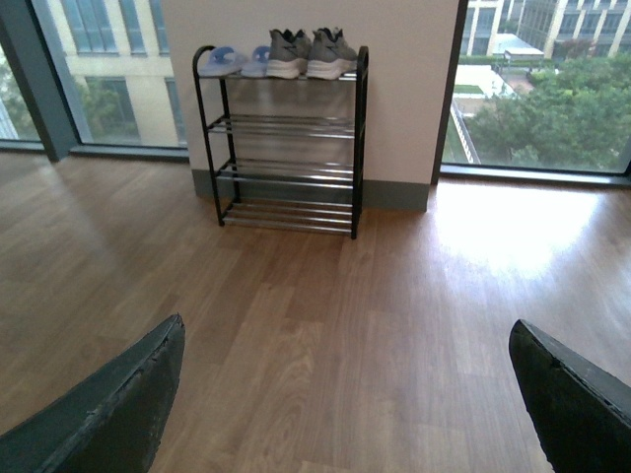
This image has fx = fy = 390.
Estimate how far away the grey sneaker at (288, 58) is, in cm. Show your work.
Real size ~ 13.1 cm
Edges: (287, 78), (291, 32)
Size in pixels = sqrt((291 - 287)**2 + (78 - 32)**2) = 46 px
Distance = focal length * real size / size in pixels = 390 * 13.1 / 46 = 111.1 cm
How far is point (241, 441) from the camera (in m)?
0.771
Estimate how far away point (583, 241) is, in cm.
131.8
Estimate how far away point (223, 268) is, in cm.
123.0
